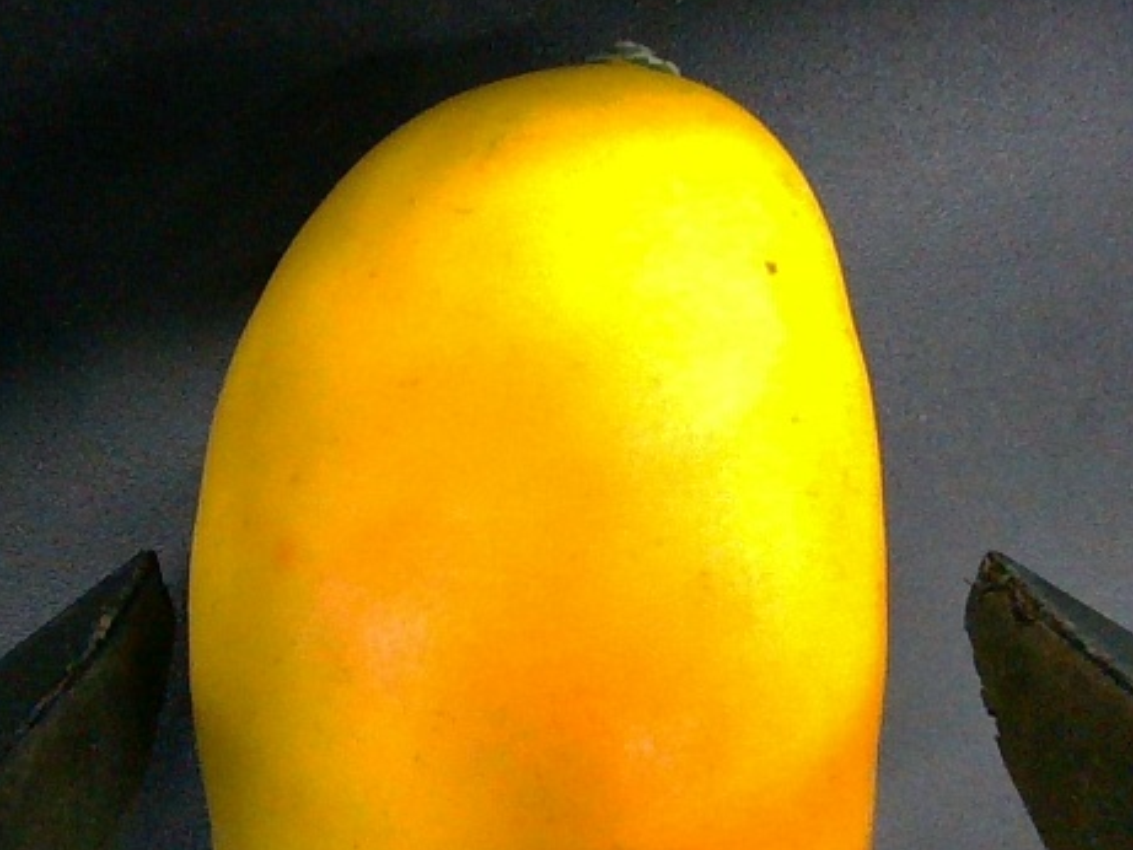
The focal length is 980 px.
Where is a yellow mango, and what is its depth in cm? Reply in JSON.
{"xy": [541, 568], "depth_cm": 6.8}
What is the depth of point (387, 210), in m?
0.08
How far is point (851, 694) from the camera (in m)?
0.07
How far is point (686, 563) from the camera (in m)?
0.07
